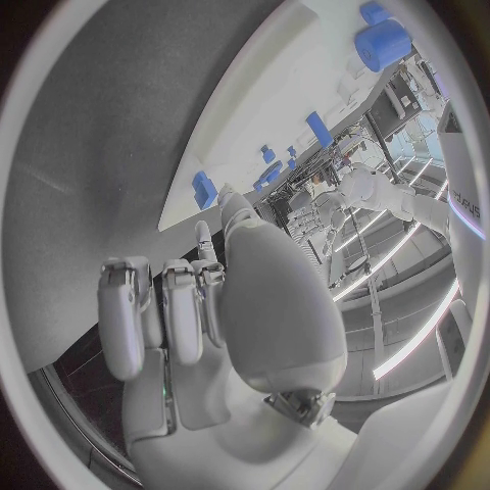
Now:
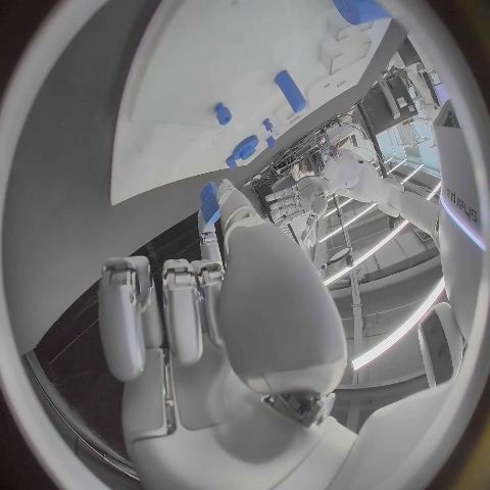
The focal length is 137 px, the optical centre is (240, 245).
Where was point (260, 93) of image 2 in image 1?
[293, 131]
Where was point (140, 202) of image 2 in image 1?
[179, 227]
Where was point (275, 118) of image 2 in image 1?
[297, 144]
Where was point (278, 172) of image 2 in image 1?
[293, 187]
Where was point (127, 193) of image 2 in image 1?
[172, 220]
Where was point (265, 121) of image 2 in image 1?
[290, 148]
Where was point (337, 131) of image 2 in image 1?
[347, 141]
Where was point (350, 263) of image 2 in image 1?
[368, 271]
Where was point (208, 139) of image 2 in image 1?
[245, 170]
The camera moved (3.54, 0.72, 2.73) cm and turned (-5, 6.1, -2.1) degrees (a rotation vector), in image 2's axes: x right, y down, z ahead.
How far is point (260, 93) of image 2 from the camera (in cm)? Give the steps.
Same point in image 1: (293, 131)
Lens distortion: too large to triangulate
Estimated depth: about 11.6 cm
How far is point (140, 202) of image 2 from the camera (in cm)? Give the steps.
Same point in image 1: (179, 227)
Lens distortion: too large to triangulate
Estimated depth: about 19.1 cm
